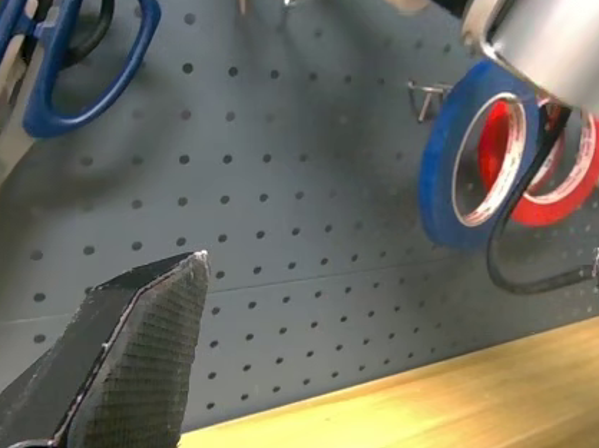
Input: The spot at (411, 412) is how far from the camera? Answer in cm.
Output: roughly 41.5 centimetres
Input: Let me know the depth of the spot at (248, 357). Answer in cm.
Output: roughly 41.1 centimetres
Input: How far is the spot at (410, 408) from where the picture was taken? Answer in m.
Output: roughly 0.418 metres
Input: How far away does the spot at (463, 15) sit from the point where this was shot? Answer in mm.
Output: roughly 207 millimetres
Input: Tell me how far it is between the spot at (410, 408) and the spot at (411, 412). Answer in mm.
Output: roughly 4 millimetres
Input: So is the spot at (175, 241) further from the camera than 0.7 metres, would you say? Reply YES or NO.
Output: NO
